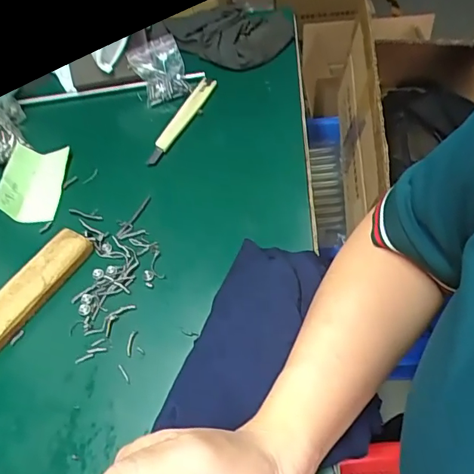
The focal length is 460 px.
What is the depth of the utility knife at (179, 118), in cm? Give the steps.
Opposite edges: (211, 80), (147, 165)
Actual size parallel to the image plane ~ 12.2 cm
Size in the image = sqrt((211 - 147)**2 + (165 - 80)**2) = 106 px
Depth = focal length * actual size / size in the image = 460 * 12.2 / 106 = 52.9 cm
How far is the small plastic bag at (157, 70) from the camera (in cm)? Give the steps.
Opposite edges: (148, 42), (172, 99)
Actual size parallel to the image plane ~ 7.6 cm
Size in the image = sqrt((172 - 148)**2 + (99 - 42)**2) = 62 px
Depth = focal length * actual size / size in the image = 460 * 7.6 / 62 = 56.4 cm
